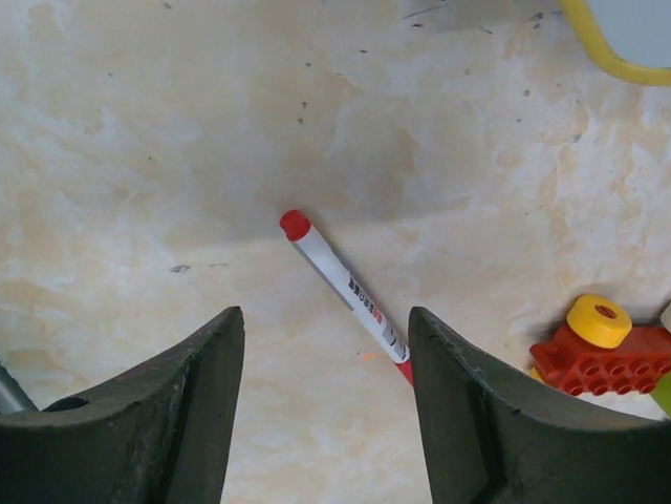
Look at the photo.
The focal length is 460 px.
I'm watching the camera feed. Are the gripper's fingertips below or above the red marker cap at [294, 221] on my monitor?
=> Below.
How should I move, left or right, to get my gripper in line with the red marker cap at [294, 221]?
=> Left.
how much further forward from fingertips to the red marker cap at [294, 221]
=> 40mm.
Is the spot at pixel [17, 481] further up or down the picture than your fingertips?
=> Down.
